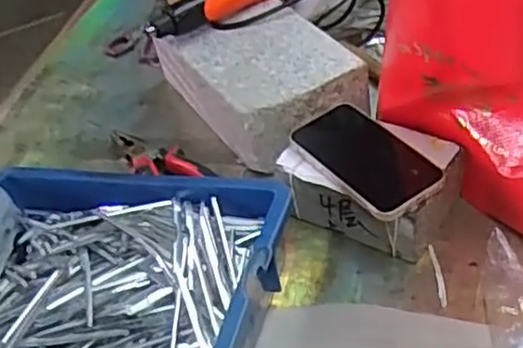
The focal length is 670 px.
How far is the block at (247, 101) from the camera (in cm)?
74.3
